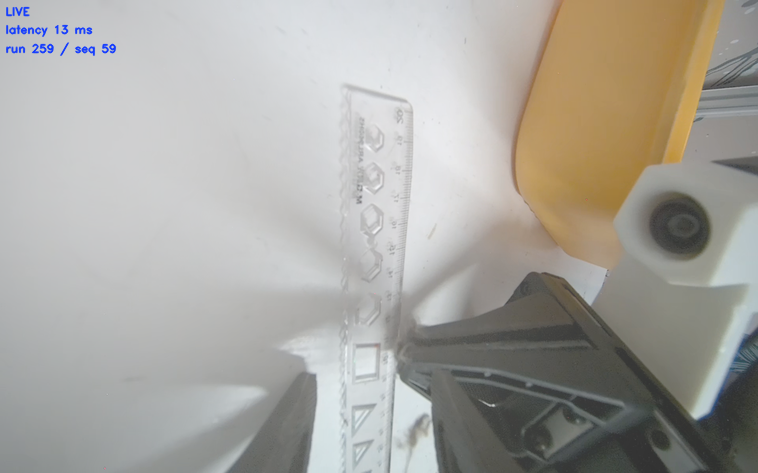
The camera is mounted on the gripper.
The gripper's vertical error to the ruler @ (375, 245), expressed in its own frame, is 37 mm up.
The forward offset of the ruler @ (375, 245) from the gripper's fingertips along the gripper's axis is 27 mm.
